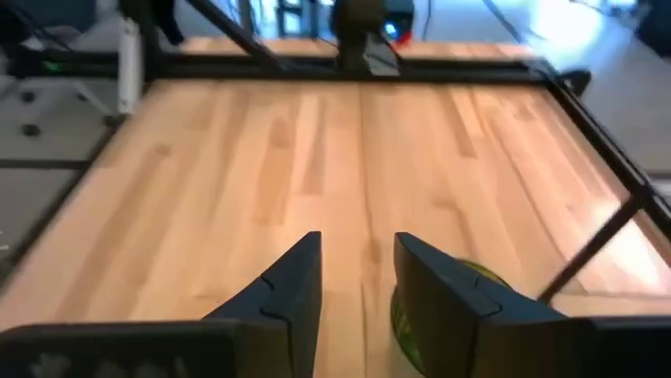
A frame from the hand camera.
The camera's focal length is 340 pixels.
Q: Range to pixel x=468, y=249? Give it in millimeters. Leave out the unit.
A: 388
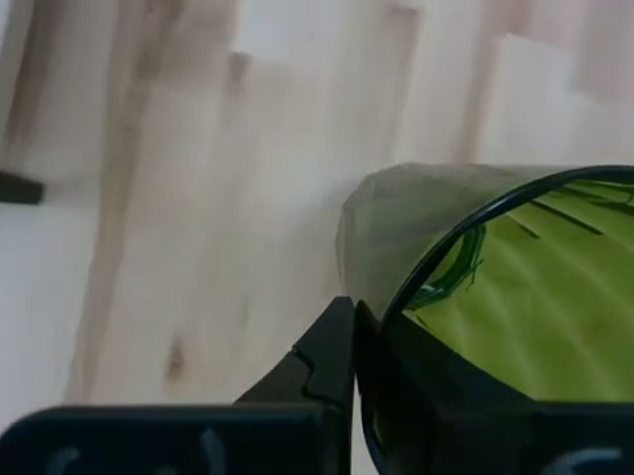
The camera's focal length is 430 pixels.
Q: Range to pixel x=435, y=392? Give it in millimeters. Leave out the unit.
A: 60
